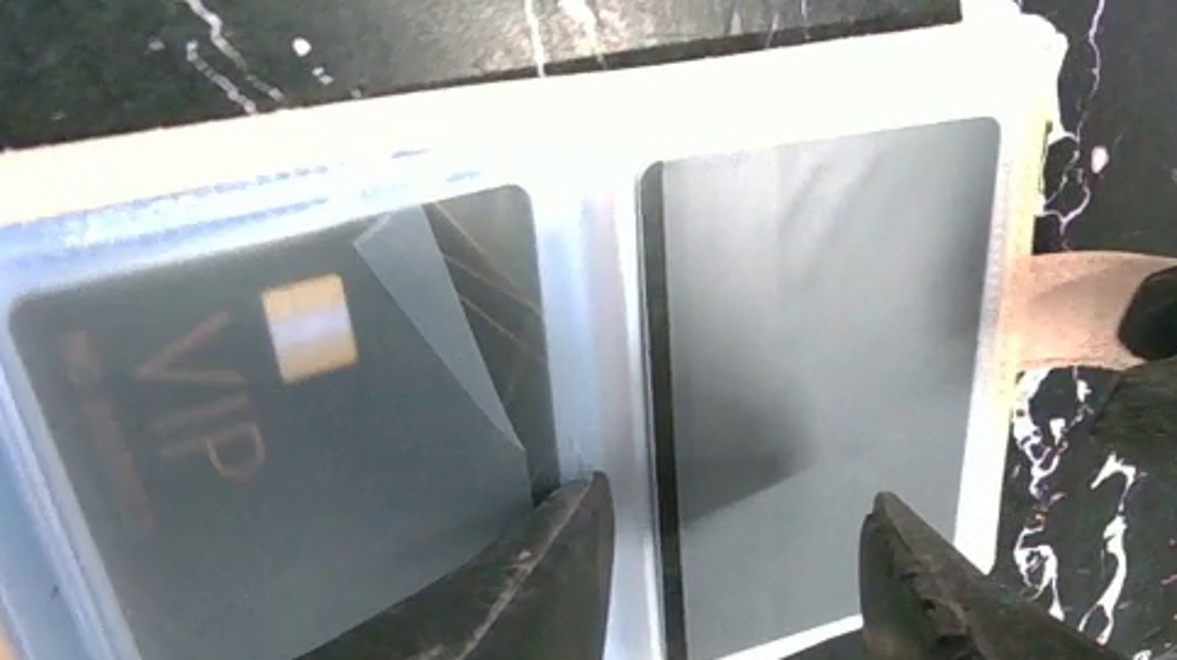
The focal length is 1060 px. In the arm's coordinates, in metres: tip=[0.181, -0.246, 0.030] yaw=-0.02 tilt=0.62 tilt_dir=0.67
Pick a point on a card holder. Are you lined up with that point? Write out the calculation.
Card holder: pixel (135, 359)
Spot straight below the gripper: (695, 471)
Gap right in the image ≈ -0.067 m
Gap up in the image ≈ 0.034 m
Image right, in the arm's axes = (cos(yaw), sin(yaw)) = (cos(-0.02), sin(-0.02)) = (1.000, -0.020)
Image up, in the arm's axes = (-sin(yaw), cos(yaw)) = (0.020, 1.000)
Move = gap right × image right + gap up × image up = -0.067 × (1.000, -0.020) + 0.034 × (0.020, 1.000) = (-0.066, 0.035) m
New position = tip + move = (0.181, -0.246) + (-0.066, 0.035) = (0.115, -0.211) m
Length of the move = √((-0.066)² + 0.035²) = 0.075 m
Lined up (within 0.02 m)? 0.075 ≥ 0.02, so no
